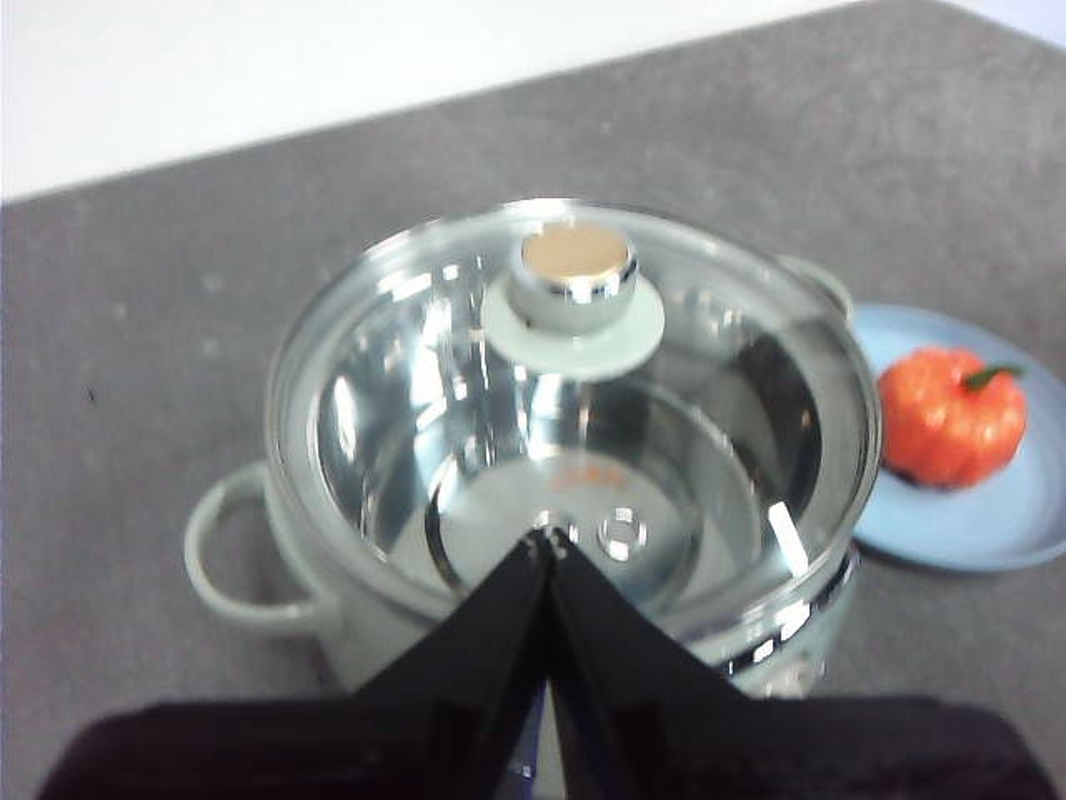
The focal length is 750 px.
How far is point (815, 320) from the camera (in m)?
0.34
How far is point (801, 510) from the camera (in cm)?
27.2
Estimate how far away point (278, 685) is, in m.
0.36
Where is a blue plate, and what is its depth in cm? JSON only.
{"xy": [1000, 527], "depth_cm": 41.3}
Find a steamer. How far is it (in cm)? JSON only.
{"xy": [387, 632], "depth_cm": 25.0}
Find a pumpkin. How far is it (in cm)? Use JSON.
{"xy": [950, 412], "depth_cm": 40.1}
